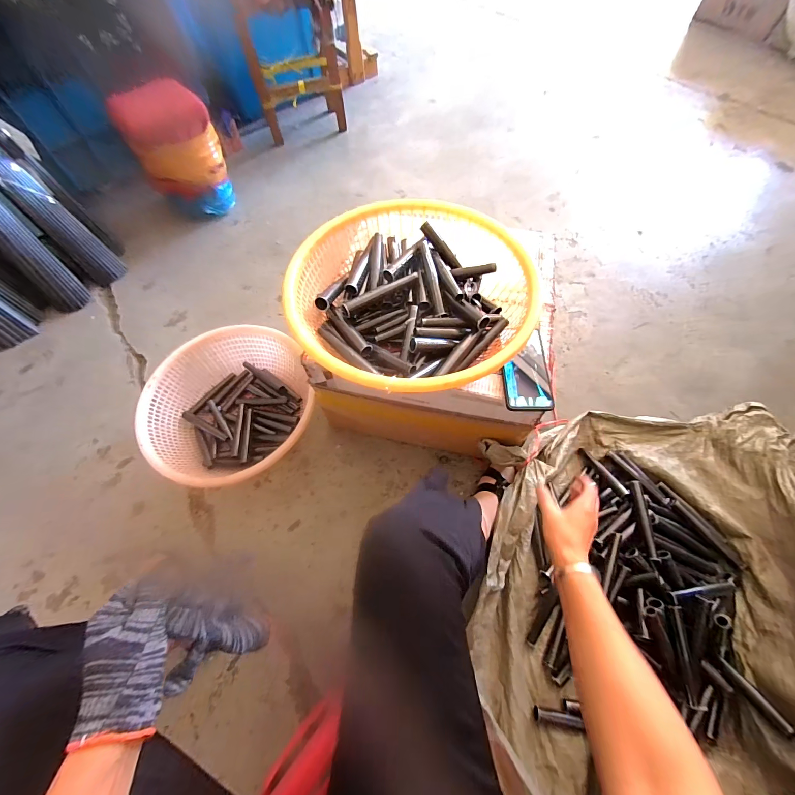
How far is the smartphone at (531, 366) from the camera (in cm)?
60.9
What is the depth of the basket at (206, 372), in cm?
86.0
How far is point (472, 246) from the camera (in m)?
0.544
